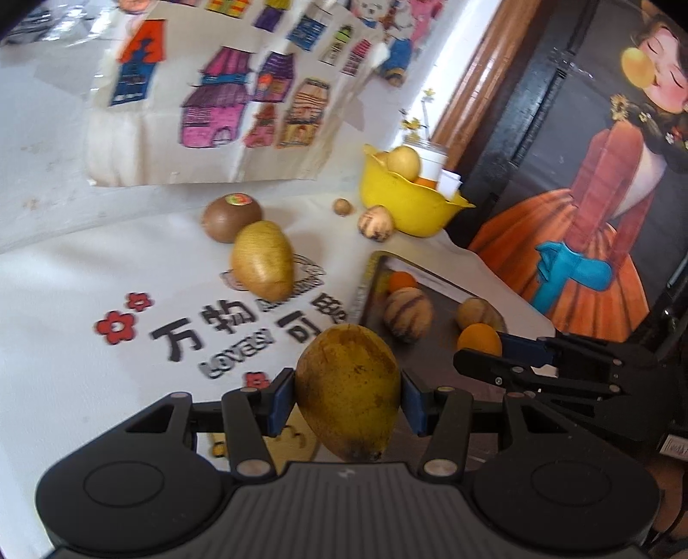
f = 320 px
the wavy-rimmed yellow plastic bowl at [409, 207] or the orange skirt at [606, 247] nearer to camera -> The wavy-rimmed yellow plastic bowl is nearer.
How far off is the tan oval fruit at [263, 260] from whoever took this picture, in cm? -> Maybe 24.1 centimetres.
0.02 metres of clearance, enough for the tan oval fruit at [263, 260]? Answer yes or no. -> No
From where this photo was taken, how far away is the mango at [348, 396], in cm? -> That's 12.5 centimetres.
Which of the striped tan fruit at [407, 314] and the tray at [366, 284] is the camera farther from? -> Probably the tray.
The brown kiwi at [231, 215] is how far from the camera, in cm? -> That's 28.0 centimetres.
